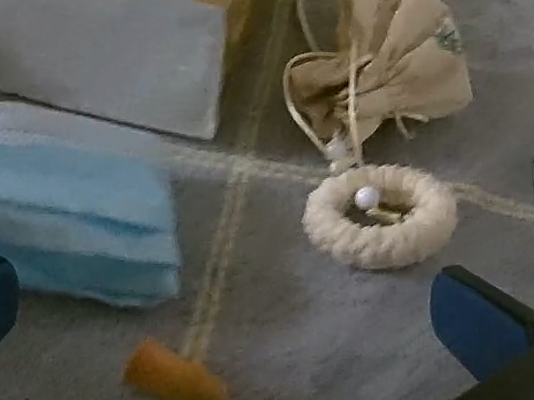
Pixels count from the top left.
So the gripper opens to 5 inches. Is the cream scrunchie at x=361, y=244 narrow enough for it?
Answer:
yep
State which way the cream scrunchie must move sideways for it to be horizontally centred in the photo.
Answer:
left
